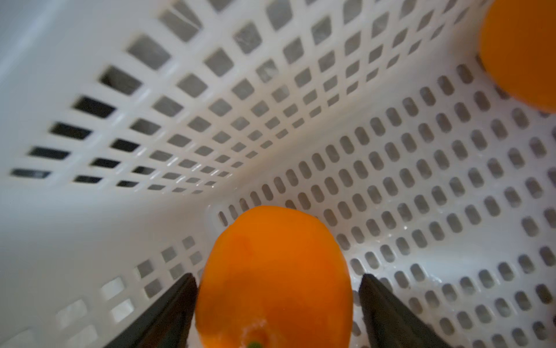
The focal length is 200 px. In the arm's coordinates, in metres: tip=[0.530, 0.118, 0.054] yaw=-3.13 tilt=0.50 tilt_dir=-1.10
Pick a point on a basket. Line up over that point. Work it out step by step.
Basket: at (180, 112)
Spot straight below the gripper: (278, 285)
Error right in the picture ~ -0.027 m
Error up in the picture ~ 0.070 m
Picture right, in the arm's axes = (cos(yaw), sin(yaw)) = (cos(-3.13), sin(-3.13)) = (-1.000, -0.012)
Picture up, in the arm's axes = (-sin(yaw), cos(yaw)) = (0.012, -1.000)
Move = error right * picture right + error up * picture up = -0.027 * (-1.000, -0.012) + 0.070 * (0.012, -1.000) = (0.028, -0.070) m
New position = tip + move = (0.530, 0.118) + (0.028, -0.070) = (0.558, 0.048) m
Distance to move = sqrt(0.028**2 + (-0.070)**2) = 0.075 m
Lined up before the move (within 0.02 m)? 0.075 >= 0.02, so no
